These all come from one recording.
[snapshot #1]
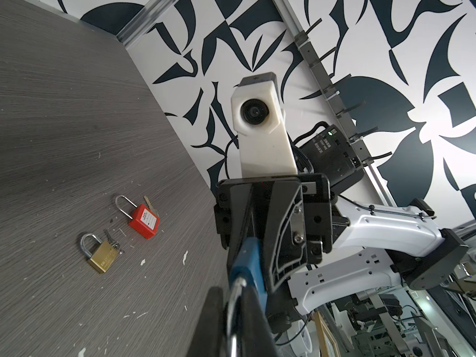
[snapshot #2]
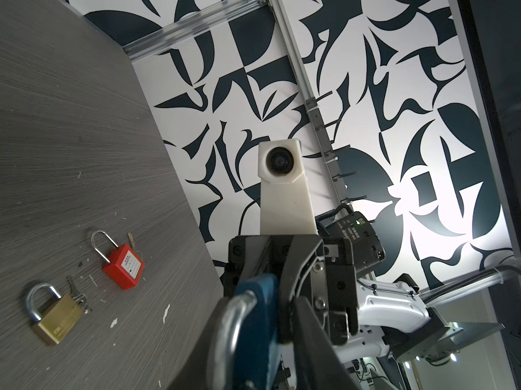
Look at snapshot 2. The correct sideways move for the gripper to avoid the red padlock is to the right.
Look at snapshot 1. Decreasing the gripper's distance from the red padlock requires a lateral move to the left.
